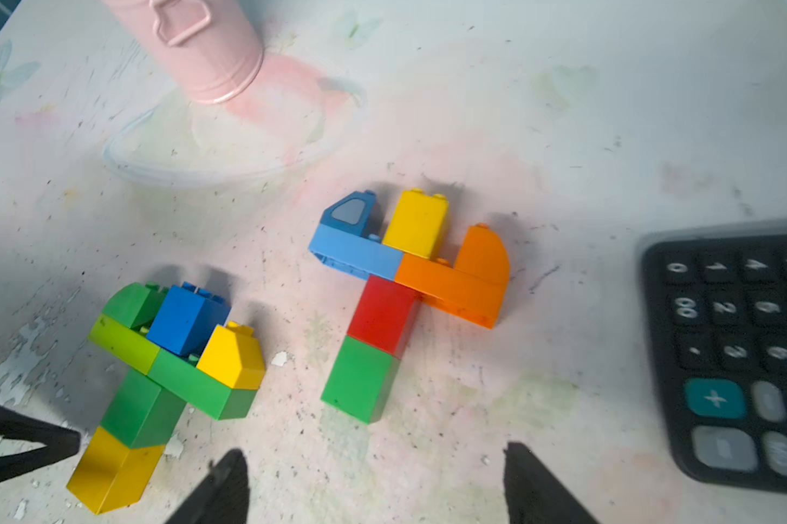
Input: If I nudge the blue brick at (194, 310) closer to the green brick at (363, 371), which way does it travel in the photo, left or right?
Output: right
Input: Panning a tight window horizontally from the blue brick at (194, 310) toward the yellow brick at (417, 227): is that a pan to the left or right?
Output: right
